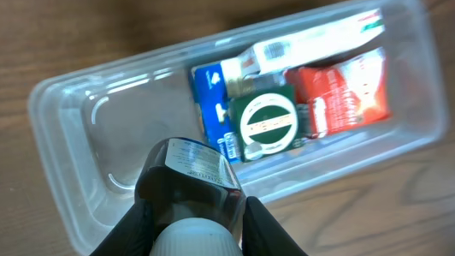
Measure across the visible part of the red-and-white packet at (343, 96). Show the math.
Actual size ≈ 6.2 cm
Edges: (335, 64), (351, 128)
Apparent size = √((351 - 335)² + (128 - 64)²) = 66 px
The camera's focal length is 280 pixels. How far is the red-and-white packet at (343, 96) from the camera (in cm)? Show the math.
Depth = focal length · actual size / apparent size = 280 · 6.2 / 66 = 26.3 cm
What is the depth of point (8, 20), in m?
0.274
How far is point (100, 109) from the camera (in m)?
0.288
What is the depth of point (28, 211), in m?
0.281
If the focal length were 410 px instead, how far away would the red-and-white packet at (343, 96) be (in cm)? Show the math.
Depth = focal length · actual size / apparent size = 410 · 6.2 / 66 = 38.5 cm
